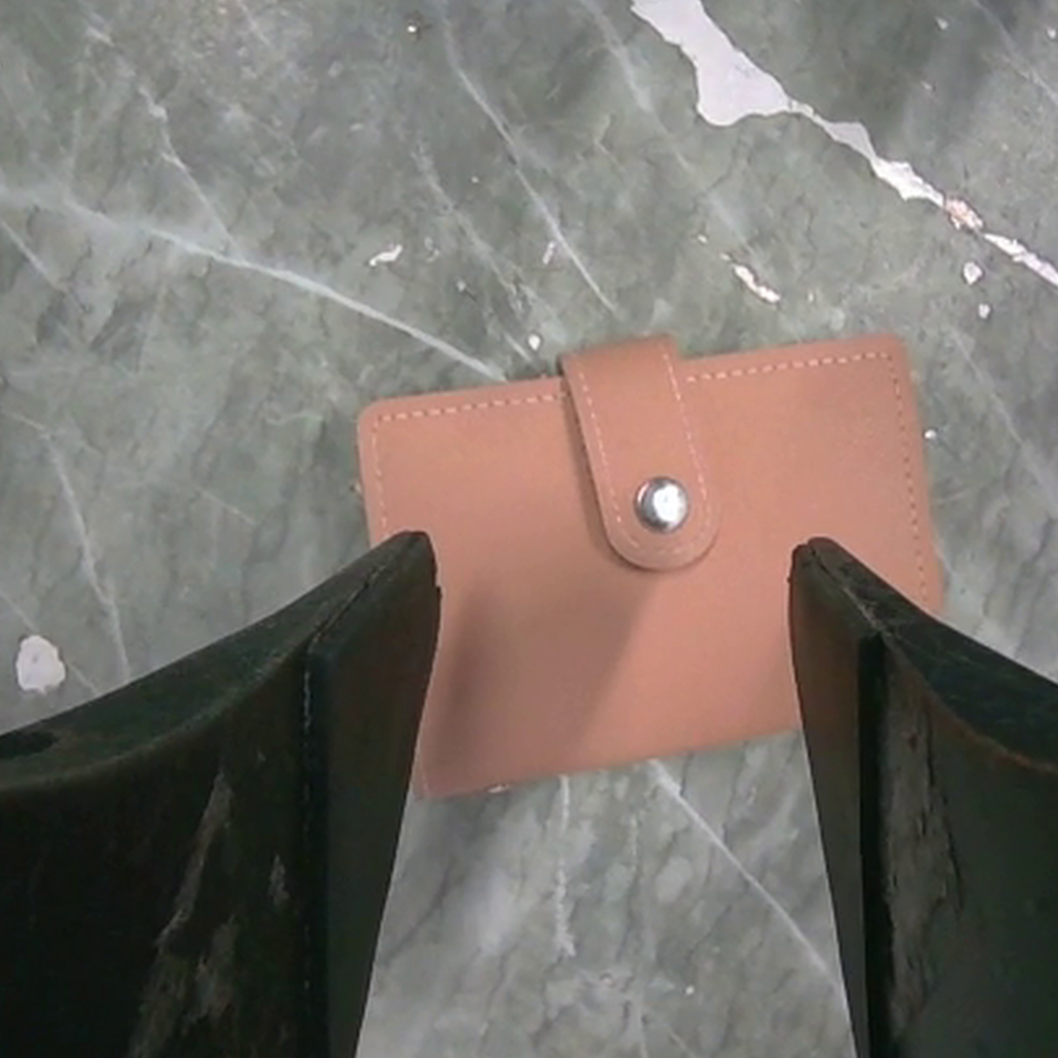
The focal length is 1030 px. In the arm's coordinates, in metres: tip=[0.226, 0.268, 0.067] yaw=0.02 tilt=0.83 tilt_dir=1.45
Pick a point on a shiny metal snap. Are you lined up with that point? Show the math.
Shiny metal snap: at (663, 501)
Where the gripper would land if lowered vertically: (603, 512)
Error right in the image ≈ 0.011 m
Error up in the image ≈ 0.002 m
Image right, in the arm's axes = (cos(yaw), sin(yaw)) = (cos(0.02), sin(0.02)) = (1.000, 0.020)
Image up, in the arm's axes = (-sin(yaw), cos(yaw)) = (-0.020, 1.000)
Move = error right × image right + error up × image up = 0.011 × (1.000, 0.020) + 0.002 × (-0.020, 1.000) = (0.011, 0.002) m
Goal = tip + move = (0.226, 0.268) + (0.011, 0.002) = (0.237, 0.270) m
Length of the move = √(0.011² + 0.002²) = 0.011 m
Lined up (within 0.02 m)? 0.011 < 0.02, so yes
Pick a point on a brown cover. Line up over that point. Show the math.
Brown cover: at (605, 639)
Where the gripper would land if lowered vertically: (603, 512)
Error right in the image ≈ 0.002 m
Error up in the image ≈ -0.024 m
Image right, in the arm's axes = (cos(yaw), sin(yaw)) = (cos(0.02), sin(0.02)) = (1.000, 0.020)
Image up, in the arm's axes = (-sin(yaw), cos(yaw)) = (-0.020, 1.000)
Move = error right × image right + error up × image up = 0.002 × (1.000, 0.020) + (-0.024) × (-0.020, 1.000) = (0.002, -0.024) m
Goal = tip + move = (0.226, 0.268) + (0.002, -0.024) = (0.228, 0.244) m
Length of the move = √(0.002² + (-0.024)²) = 0.024 m
Already lined up (within 0.02 m)? 0.024 ≥ 0.02, so no
